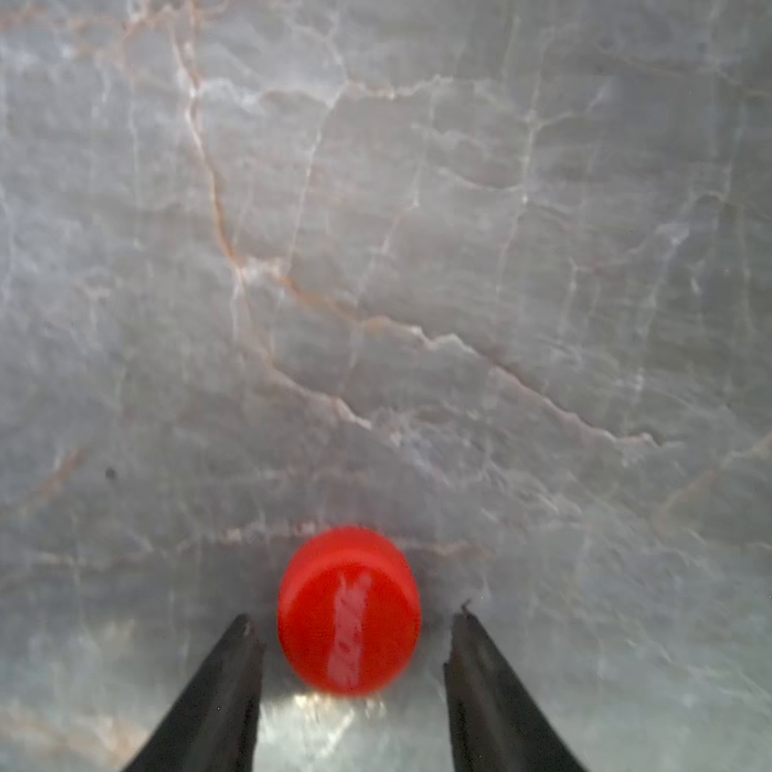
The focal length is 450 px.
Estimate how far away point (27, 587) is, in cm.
9.5
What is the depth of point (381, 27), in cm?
9.1
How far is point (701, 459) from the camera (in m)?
0.099
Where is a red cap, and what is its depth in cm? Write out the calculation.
Pixel: (349, 612)
Opposite edges: (278, 610), (420, 610)
Size in the image = 420 − 278 = 142 px
True size ≈ 2.8 cm
Depth = focal length × true size ÷ size in the image = 450 × 2.8 ÷ 142 = 8.9 cm
